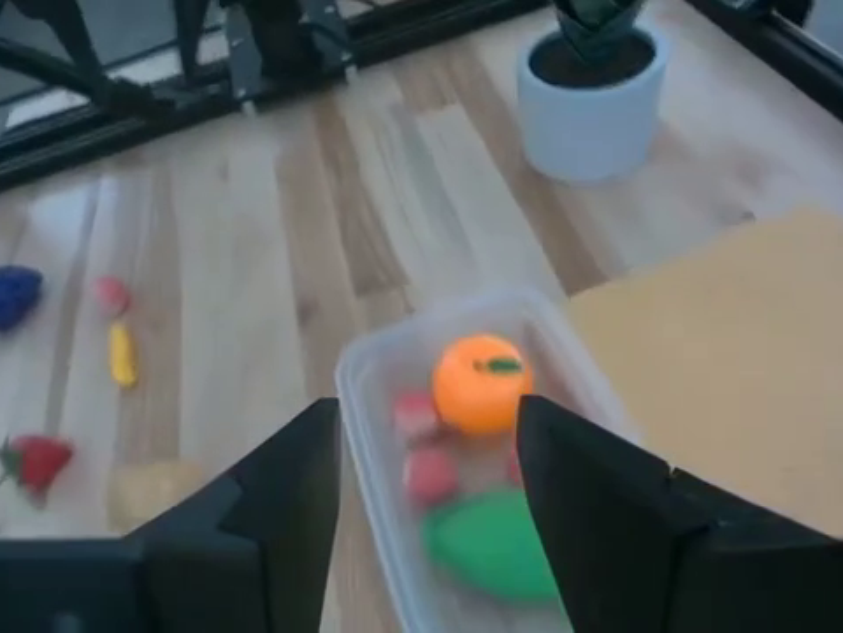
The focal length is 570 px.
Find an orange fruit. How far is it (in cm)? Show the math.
Position in the image: (480, 382)
Edges: (432, 385), (533, 385)
Size in the image = 533 - 432 = 101 px
Actual size ~ 5.1 cm
Depth = focal length * actual size / size in the image = 570 * 5.1 / 101 = 28.8 cm
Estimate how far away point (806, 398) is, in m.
0.261
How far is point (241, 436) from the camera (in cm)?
35.6
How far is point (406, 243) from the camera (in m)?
0.420
